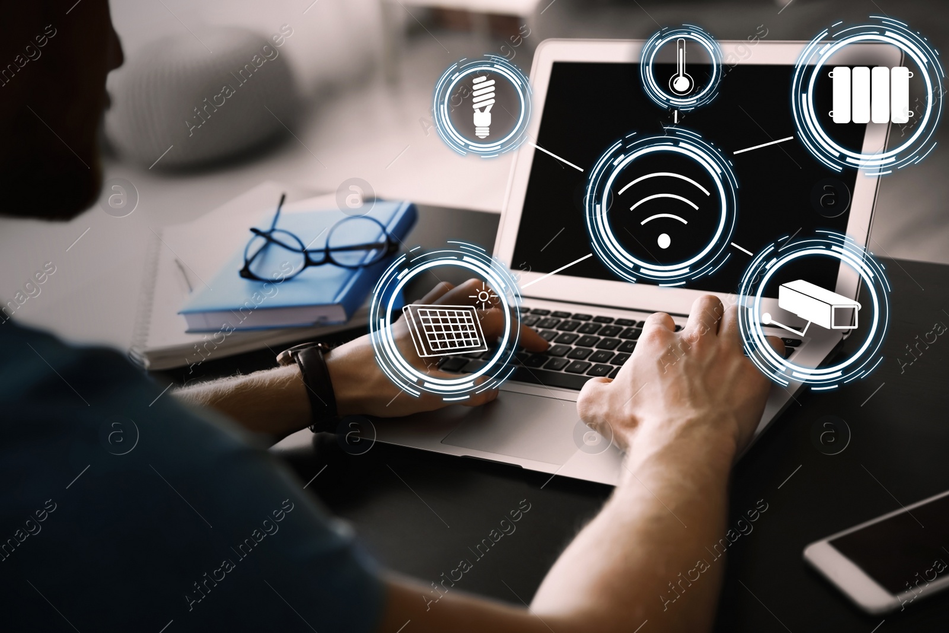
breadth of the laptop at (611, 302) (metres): 0.263
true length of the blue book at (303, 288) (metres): 0.202
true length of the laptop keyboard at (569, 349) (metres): 0.254
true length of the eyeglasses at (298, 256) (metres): 0.124
